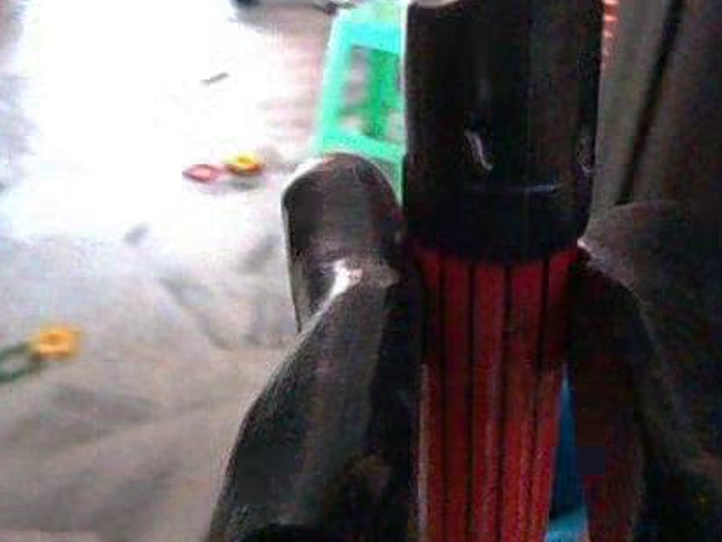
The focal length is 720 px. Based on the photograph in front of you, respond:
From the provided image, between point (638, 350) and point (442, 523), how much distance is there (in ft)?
0.183

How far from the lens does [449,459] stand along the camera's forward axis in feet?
0.345

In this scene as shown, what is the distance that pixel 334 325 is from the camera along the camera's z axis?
0.074 meters

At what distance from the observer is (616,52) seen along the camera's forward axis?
837 mm

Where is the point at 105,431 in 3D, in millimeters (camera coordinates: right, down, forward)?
(-385, 242, 1161)

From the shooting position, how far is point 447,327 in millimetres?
92

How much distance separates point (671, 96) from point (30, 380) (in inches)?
42.30

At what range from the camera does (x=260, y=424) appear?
67 mm

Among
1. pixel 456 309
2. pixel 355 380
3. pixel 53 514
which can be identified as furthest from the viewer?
pixel 53 514

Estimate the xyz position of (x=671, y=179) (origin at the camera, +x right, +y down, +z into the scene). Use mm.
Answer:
(422, -124, 932)

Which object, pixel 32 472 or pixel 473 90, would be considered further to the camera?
pixel 32 472

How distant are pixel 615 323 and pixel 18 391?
4.234 ft

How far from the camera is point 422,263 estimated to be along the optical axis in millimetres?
90

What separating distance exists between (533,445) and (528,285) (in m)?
0.030

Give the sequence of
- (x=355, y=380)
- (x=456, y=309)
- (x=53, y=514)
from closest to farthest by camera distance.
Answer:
1. (x=355, y=380)
2. (x=456, y=309)
3. (x=53, y=514)

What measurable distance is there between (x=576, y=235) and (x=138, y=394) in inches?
47.99

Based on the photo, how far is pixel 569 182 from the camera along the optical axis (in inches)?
3.17

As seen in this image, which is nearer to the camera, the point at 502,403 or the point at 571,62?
the point at 571,62

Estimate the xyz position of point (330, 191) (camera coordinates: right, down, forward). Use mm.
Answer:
(-4, -11, 103)

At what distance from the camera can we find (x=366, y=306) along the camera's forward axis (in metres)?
0.078

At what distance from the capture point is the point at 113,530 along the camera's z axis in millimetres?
1025

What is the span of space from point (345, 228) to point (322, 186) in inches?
0.55

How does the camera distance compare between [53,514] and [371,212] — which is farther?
[53,514]
